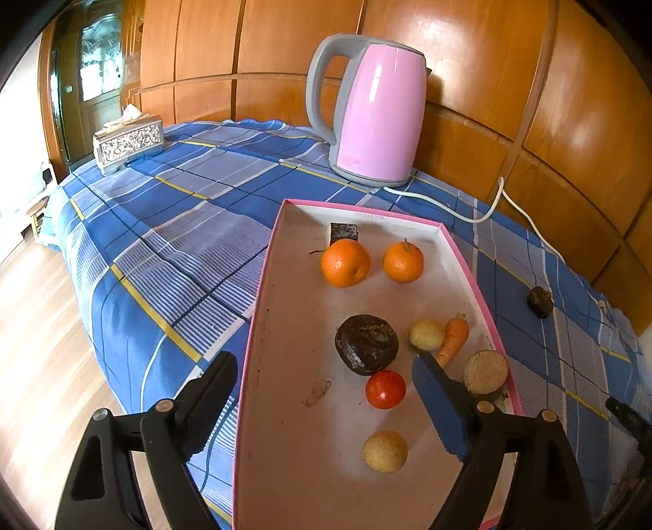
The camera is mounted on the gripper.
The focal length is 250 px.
1. need distance the pink tray at (264, 287) to point (476, 390)
No need to be exact. Write numbers in words.
Seven inches
2. the depth at point (272, 104)? No need to be exact. Write numbers in words.
Twenty-two inches
3. quick q: point (330, 420) farther from cam than the pink tray at (264, 287)?
No
4. What's the length of the vector from point (185, 109) to point (370, 239)? No need to be exact. Write numbers in words.
Thirty-seven inches
5. how far away is point (275, 252) from point (238, 310)
No need to be exact. Write numbers in words.
Two inches
6. From the camera, how far is point (370, 239)? No need to be exact. Write numbers in words.
Eleven inches
